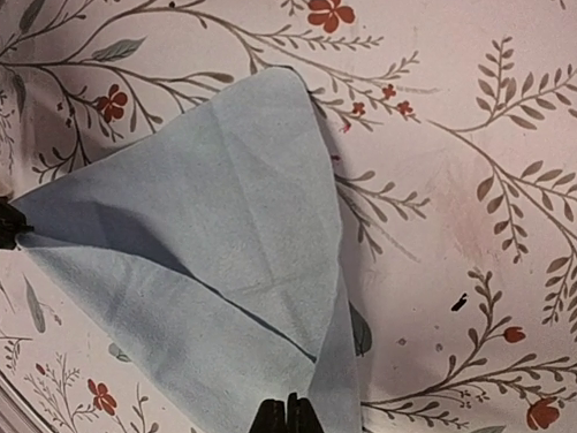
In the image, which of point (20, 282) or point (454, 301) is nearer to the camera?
point (454, 301)

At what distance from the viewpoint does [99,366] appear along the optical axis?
0.506ft

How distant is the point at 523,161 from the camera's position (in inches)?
3.73

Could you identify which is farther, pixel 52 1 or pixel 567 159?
pixel 52 1

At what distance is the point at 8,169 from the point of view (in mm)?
165

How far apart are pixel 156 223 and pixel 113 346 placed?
0.063 m

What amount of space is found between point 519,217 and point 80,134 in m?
0.162

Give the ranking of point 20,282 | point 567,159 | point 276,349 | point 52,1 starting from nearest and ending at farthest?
point 567,159, point 276,349, point 52,1, point 20,282

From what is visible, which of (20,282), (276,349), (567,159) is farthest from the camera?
(20,282)

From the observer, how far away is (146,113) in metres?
0.132

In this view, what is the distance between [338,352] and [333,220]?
0.041 m

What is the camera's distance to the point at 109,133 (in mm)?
139

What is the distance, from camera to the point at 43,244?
4.61 inches

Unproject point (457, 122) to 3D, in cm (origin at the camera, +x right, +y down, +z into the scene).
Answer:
(4.7, -2.6, 10.0)

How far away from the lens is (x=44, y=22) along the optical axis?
0.491 ft

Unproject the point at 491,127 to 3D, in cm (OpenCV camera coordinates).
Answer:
(5.6, -2.4, 9.7)

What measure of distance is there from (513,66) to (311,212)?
0.241 ft

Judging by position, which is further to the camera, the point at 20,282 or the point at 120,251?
the point at 20,282

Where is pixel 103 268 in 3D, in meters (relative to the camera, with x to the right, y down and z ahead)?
(-0.064, 0.018, 0.126)

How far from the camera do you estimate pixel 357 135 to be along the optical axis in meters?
0.110

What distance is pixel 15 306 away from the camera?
174 millimetres

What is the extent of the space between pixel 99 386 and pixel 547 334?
0.180 metres

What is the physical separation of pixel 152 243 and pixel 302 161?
5.9 cm
